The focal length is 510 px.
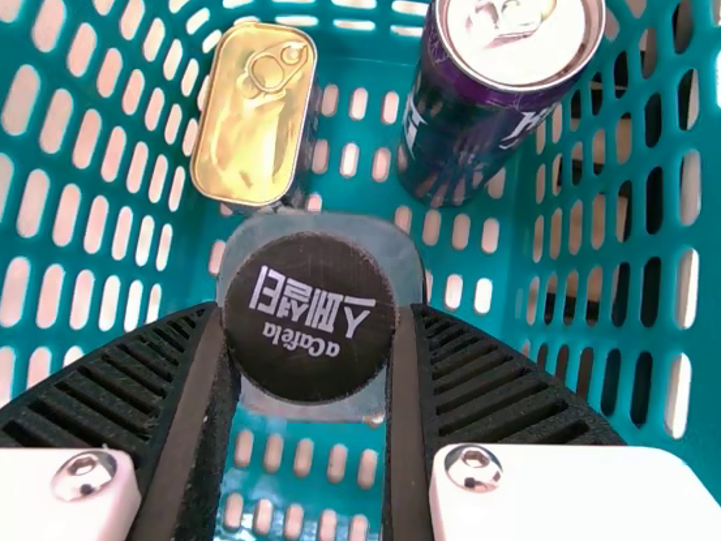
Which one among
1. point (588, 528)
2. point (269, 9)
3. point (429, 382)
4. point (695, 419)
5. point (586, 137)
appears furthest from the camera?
point (269, 9)

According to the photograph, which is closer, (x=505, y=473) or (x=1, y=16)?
(x=505, y=473)

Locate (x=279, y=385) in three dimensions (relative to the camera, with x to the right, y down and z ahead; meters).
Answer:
(-0.018, 0.025, 0.113)

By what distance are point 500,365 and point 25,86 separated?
0.190 metres

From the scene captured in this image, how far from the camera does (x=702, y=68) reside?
168mm

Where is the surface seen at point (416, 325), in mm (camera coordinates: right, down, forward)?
(13, 12, 116)

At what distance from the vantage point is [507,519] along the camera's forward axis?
6.0cm

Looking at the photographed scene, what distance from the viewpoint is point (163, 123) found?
265mm

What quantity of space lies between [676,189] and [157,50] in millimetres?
239

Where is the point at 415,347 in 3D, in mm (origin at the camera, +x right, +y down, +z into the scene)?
(11, 16, 107)

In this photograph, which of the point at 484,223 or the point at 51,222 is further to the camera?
the point at 484,223

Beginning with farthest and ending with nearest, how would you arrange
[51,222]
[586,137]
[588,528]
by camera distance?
[586,137]
[51,222]
[588,528]

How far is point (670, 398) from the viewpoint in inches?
6.42

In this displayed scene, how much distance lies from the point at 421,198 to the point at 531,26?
0.143 m

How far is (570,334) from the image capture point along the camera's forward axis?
0.228 meters

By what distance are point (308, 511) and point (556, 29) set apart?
0.273 metres

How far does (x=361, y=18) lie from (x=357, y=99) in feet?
0.160

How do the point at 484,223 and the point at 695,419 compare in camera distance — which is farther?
the point at 484,223

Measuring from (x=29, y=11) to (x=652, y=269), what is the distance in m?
0.241

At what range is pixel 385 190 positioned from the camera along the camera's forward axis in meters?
0.318

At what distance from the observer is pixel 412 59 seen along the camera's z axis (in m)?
0.320

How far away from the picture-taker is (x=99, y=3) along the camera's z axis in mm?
211

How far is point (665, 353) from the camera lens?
16.7cm
